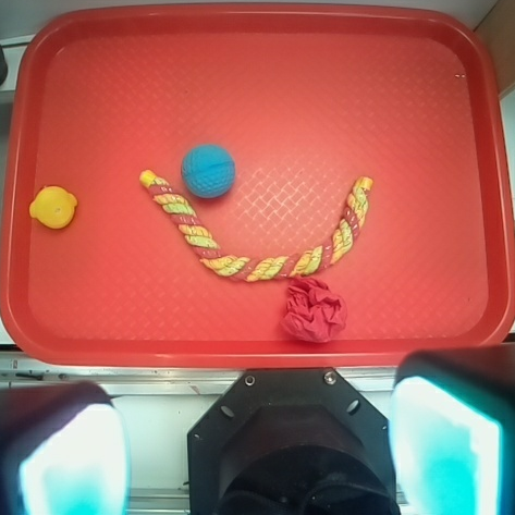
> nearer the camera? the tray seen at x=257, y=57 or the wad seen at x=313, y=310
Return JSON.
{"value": "wad"}
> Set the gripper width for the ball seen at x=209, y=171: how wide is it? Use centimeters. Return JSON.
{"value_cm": 3.8}
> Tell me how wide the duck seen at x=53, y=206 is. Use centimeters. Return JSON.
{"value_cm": 3.1}
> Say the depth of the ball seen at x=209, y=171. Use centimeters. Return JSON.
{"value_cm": 25.0}
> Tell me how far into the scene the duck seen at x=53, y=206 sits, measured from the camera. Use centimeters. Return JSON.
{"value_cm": 26.7}
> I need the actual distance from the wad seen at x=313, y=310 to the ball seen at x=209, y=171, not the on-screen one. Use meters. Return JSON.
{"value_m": 0.120}
